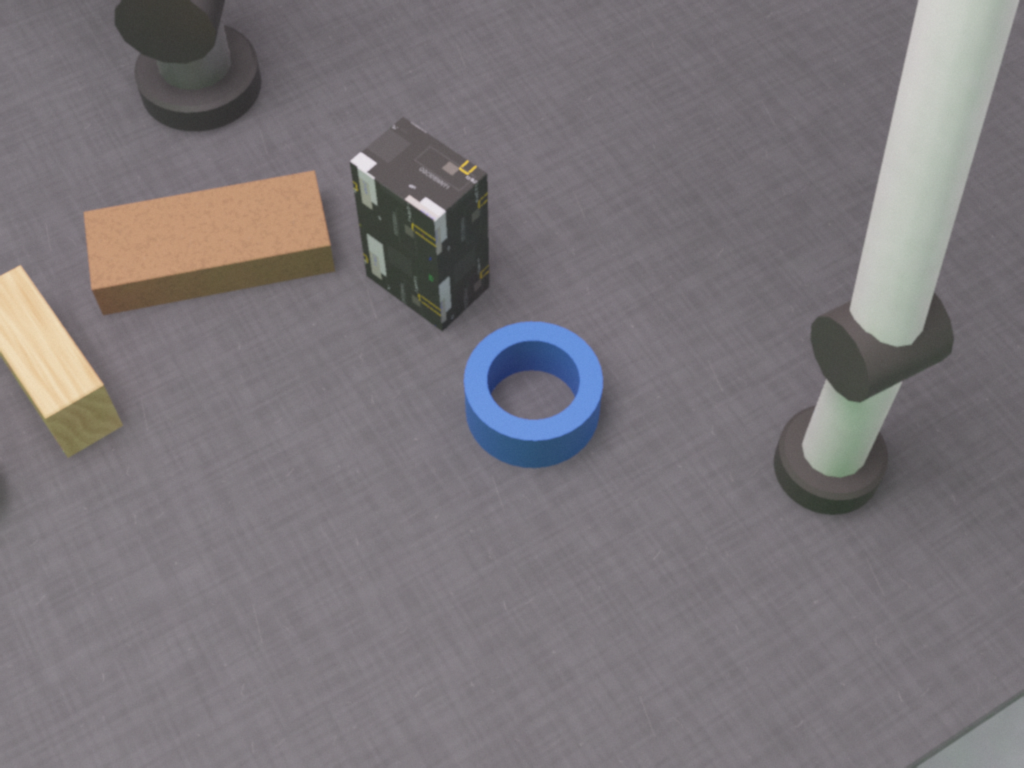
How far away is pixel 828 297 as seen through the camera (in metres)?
1.243

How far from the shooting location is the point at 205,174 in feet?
4.305

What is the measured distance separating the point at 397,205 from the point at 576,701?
1.343 ft

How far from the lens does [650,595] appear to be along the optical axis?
109.7 centimetres

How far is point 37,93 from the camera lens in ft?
4.473

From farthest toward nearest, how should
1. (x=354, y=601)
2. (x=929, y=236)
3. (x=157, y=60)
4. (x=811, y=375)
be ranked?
(x=157, y=60) > (x=811, y=375) > (x=354, y=601) > (x=929, y=236)

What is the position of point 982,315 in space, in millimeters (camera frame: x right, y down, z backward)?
(414, -60, -1234)

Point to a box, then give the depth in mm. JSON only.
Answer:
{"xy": [207, 243], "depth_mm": 1220}

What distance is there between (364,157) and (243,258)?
164 mm

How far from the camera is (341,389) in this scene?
1.192m

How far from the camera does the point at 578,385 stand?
3.802 ft

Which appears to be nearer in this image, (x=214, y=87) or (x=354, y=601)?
(x=354, y=601)

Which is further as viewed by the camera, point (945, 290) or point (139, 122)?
point (139, 122)

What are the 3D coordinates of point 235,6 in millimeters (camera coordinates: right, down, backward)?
(-281, -384, -1425)

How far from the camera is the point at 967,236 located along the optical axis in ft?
4.193

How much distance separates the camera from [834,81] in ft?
4.511

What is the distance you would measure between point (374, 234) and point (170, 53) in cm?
26.9

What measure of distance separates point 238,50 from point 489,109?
0.811 ft
